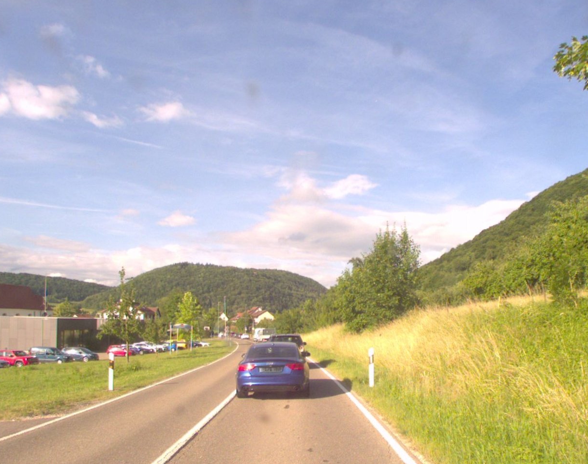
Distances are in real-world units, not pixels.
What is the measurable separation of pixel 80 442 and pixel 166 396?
16.7 ft

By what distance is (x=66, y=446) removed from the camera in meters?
6.16

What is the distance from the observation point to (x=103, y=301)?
35619mm

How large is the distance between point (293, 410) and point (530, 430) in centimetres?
466

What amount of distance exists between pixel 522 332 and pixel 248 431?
362 inches

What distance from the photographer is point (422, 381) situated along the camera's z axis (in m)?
10.7

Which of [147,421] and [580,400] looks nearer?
[580,400]

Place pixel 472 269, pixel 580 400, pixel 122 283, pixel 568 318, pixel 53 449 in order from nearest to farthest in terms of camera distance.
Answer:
pixel 53 449 → pixel 580 400 → pixel 568 318 → pixel 122 283 → pixel 472 269

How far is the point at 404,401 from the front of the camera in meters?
8.79

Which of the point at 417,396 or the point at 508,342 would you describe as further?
the point at 508,342

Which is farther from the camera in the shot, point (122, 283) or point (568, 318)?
point (122, 283)

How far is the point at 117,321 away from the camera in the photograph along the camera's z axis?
1414 inches

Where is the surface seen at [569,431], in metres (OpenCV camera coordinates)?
(3.25, 2.28, 5.08)

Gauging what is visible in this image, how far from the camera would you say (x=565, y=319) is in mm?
12204

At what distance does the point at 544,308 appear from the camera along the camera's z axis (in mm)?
14587

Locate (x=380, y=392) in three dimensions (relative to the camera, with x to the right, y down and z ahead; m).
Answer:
(2.08, 3.80, 10.77)

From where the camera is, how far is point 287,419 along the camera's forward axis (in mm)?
8018

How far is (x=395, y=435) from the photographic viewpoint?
21.7 ft

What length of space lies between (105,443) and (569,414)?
21.6 ft

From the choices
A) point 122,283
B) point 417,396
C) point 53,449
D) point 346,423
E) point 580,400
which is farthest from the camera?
point 122,283

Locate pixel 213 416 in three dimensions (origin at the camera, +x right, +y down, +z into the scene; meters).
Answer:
(-1.53, 3.41, 8.39)

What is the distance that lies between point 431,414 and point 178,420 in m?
4.50

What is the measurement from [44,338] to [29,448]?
6899 centimetres
